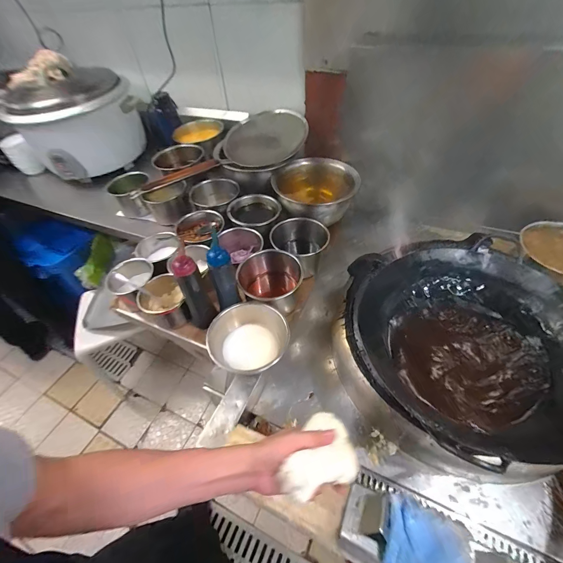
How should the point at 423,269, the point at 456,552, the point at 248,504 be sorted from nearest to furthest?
1. the point at 456,552
2. the point at 423,269
3. the point at 248,504

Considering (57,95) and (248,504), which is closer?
(57,95)

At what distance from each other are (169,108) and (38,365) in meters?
1.448

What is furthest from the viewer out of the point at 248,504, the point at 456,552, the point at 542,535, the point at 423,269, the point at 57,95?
the point at 248,504

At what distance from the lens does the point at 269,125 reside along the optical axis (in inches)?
40.50

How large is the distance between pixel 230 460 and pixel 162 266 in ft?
1.817

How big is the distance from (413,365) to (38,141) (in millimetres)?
1395

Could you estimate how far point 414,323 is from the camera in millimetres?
650

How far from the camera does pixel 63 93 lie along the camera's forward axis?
971 mm

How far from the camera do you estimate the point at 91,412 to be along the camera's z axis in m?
1.382

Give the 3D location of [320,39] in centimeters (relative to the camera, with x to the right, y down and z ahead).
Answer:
(11.6, -71.1, 86.5)

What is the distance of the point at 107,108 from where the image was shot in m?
1.010

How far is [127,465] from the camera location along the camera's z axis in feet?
1.207

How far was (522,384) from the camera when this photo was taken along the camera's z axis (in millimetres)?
552

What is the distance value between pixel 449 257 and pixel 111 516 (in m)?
0.772

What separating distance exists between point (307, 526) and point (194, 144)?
1108 millimetres

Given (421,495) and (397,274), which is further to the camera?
(397,274)

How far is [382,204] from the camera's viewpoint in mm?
1044

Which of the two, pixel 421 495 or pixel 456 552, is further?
pixel 421 495

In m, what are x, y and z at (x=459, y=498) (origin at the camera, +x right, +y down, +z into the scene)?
(0.317, 0.387, 0.526)

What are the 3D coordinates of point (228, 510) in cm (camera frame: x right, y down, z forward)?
(-19.9, 85.6, 110.1)

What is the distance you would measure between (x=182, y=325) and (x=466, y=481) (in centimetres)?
67.1

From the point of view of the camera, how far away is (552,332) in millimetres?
595
